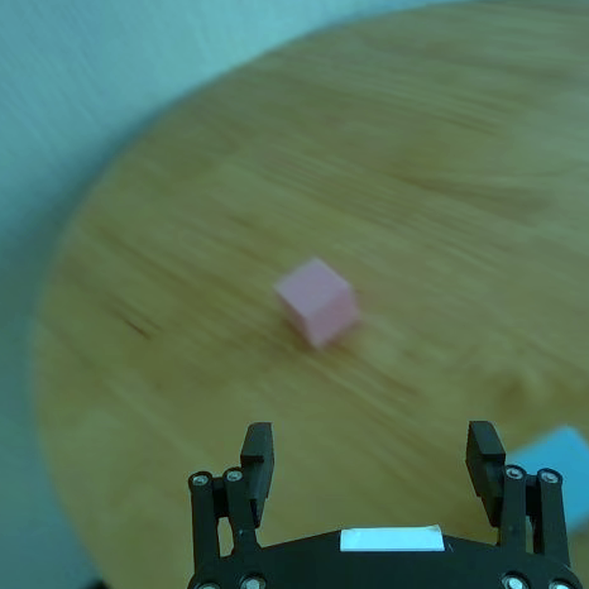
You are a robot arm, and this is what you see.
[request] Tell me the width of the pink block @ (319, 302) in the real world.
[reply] 0.035 m.
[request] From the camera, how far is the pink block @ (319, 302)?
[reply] 0.255 m.
